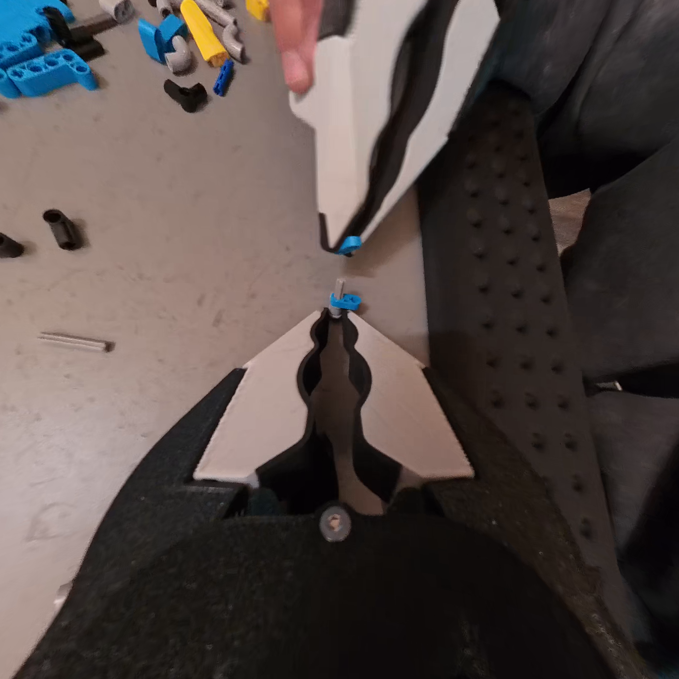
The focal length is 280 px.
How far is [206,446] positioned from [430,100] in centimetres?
14.0

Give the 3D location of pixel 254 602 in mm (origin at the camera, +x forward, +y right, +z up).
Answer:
(42, -13, -39)

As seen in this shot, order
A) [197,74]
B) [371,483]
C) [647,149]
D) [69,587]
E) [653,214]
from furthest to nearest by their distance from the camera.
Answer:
[647,149] → [653,214] → [197,74] → [69,587] → [371,483]

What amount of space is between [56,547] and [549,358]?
24.6 centimetres

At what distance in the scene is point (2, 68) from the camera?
13.2 centimetres

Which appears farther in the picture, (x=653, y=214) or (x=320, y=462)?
(x=653, y=214)

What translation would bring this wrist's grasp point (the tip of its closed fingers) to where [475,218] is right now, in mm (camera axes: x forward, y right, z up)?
(24, 85, 61)

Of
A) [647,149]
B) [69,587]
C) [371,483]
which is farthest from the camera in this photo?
[647,149]

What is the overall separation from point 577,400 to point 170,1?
0.333 metres

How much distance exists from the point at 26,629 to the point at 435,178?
0.278m

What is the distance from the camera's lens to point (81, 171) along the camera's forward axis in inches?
5.39

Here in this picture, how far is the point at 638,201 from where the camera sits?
207 mm

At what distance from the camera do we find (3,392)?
11.1 centimetres

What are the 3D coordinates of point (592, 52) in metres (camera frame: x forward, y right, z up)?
(0.214, 0.191, 0.216)

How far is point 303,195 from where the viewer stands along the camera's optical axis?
169 mm

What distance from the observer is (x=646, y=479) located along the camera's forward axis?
0.707 feet

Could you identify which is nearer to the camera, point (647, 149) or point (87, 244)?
point (87, 244)

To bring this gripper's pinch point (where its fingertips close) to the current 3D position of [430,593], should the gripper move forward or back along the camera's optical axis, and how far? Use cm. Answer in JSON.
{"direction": "back", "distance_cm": 10.9}

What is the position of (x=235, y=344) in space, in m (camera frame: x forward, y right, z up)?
(0.139, -0.051, -0.003)

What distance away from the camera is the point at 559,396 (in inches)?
6.45

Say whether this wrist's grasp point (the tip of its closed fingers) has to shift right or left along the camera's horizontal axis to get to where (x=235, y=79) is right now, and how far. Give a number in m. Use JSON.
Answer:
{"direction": "left", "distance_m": 0.064}

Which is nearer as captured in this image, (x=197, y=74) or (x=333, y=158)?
(x=333, y=158)

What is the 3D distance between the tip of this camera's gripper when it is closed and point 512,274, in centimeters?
11.1

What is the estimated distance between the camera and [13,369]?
0.371ft

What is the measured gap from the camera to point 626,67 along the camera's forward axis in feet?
0.672

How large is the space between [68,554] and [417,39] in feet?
0.760

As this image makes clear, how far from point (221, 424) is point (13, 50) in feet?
0.693
